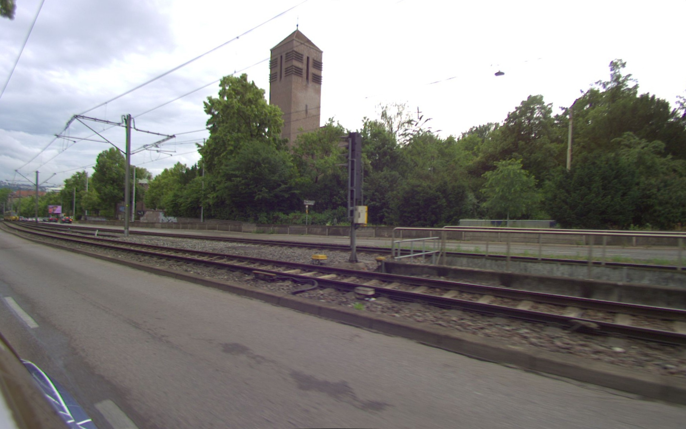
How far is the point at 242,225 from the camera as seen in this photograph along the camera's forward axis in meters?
36.7

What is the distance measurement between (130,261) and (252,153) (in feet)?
79.8

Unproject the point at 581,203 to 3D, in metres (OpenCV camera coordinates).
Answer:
(15.14, -0.57, 22.13)

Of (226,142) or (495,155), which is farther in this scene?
(495,155)

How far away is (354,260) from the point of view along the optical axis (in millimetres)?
12406

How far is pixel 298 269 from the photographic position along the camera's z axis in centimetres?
993

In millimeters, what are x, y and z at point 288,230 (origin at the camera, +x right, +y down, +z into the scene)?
(-4302, 1465, 30915)

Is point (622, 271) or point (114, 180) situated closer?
point (622, 271)

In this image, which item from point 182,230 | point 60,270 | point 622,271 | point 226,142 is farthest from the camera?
point 182,230

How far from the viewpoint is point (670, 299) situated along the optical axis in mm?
5710

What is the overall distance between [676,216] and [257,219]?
32.0 meters

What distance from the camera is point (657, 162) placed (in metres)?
23.2

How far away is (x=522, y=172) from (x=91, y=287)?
25712 mm

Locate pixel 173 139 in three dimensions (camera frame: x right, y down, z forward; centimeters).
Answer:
(-1176, -511, 2555)

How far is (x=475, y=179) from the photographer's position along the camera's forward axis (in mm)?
47587

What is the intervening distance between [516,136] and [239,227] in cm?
3296

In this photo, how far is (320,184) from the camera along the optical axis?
43.1 meters

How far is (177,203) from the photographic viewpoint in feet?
151

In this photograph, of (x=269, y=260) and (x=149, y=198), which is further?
(x=149, y=198)

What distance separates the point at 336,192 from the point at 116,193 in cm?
5963

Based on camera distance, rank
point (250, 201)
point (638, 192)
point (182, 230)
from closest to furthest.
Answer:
point (638, 192) < point (250, 201) < point (182, 230)

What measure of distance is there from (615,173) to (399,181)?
1648cm

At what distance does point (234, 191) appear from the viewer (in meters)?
34.5
